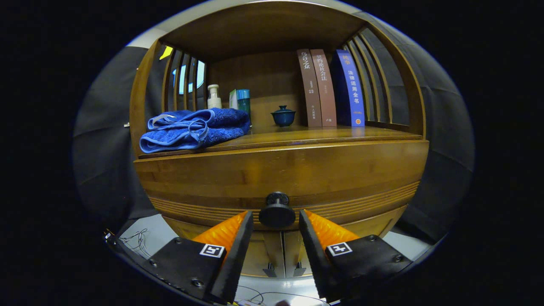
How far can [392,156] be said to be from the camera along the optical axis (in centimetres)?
13.3

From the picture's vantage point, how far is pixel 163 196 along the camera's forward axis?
175mm

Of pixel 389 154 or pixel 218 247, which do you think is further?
pixel 389 154

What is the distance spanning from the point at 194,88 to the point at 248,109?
0.715ft

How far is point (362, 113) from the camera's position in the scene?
0.904ft

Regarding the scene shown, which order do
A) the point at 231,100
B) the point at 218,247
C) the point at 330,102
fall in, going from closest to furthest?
the point at 218,247, the point at 330,102, the point at 231,100

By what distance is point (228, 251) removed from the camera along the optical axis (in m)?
0.07

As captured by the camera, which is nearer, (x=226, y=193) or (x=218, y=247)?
(x=218, y=247)

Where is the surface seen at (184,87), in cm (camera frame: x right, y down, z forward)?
(-26.4, -23.9, 28.9)

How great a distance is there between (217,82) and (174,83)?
0.21 metres

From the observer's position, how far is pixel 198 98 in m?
0.40

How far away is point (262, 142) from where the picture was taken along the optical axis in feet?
0.51

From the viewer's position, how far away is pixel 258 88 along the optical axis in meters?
0.43

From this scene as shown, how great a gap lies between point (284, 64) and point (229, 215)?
547 mm

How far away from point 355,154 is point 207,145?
174 mm

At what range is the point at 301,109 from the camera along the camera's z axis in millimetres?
449

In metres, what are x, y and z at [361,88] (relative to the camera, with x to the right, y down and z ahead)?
(0.242, -0.224, 0.284)

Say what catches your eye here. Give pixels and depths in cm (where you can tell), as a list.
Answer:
- small teal box (242, 100): 34.6 cm
- small dark-blue lidded cup (283, 116): 36.1 cm
- countertop (322, 135)
- folded blue towel (193, 128)
- round dark knob (276, 211): 13.3 cm
- drawer (280, 178): 15.0 cm
